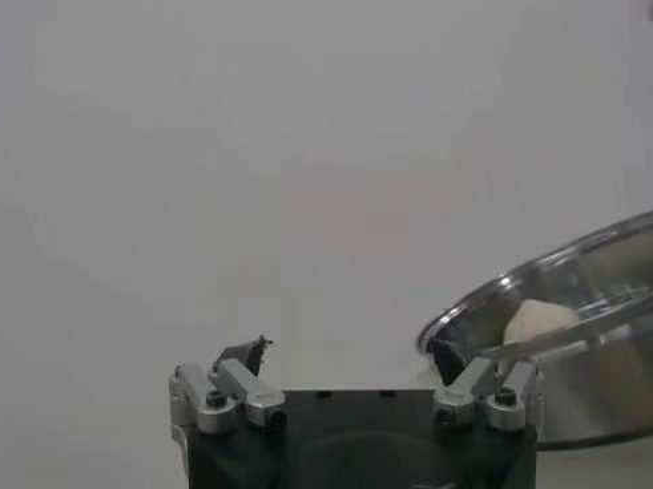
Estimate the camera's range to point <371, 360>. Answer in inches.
26.6 in or so.
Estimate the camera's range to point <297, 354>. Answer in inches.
26.2 in or so.
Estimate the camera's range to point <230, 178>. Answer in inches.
27.0 in or so.
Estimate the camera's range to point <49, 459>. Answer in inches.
24.0 in or so.
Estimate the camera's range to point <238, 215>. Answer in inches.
26.8 in or so.
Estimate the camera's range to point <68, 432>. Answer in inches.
24.3 in or so.
